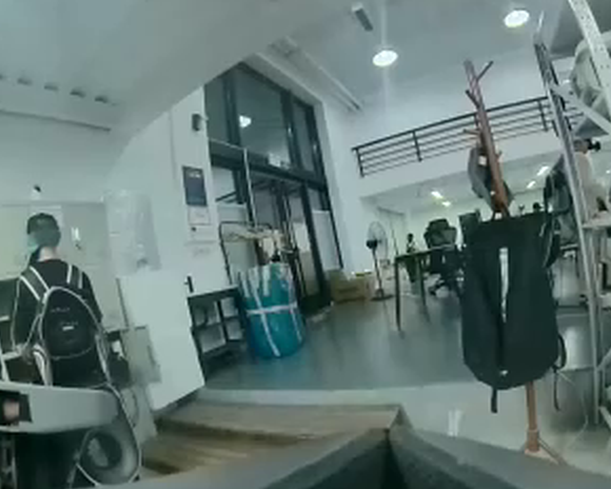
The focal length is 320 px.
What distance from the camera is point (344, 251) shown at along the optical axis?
6615 mm

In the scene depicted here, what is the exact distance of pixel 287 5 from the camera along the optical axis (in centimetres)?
180.3

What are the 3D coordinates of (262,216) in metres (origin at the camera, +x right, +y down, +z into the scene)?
(-0.673, -0.441, 5.044)

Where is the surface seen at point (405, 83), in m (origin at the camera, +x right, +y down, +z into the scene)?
(2.127, -3.755, 6.684)

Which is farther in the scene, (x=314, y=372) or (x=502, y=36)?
(x=502, y=36)

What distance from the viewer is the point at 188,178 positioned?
3638 mm

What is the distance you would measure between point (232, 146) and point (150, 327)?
3.131 m

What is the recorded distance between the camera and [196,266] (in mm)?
3463

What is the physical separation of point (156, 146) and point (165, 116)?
1.333 feet

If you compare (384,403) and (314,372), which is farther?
(314,372)

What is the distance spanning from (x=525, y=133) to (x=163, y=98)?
653.8cm

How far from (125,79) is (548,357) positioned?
3.160 meters

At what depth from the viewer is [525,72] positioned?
209.20 inches

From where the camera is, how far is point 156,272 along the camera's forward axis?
253.2cm

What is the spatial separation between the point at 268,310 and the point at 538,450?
2502 millimetres

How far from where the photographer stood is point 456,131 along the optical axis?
6.197 m

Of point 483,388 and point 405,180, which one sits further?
point 405,180

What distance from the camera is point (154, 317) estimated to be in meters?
2.400

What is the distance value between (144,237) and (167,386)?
4.034 ft

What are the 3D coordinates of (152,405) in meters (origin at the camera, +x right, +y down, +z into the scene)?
(-1.179, 1.146, 2.177)

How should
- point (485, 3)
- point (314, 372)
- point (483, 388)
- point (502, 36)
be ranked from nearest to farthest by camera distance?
point (483, 388) → point (314, 372) → point (485, 3) → point (502, 36)

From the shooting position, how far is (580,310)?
1.840m

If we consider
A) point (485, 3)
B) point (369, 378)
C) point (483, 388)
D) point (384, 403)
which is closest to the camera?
point (483, 388)
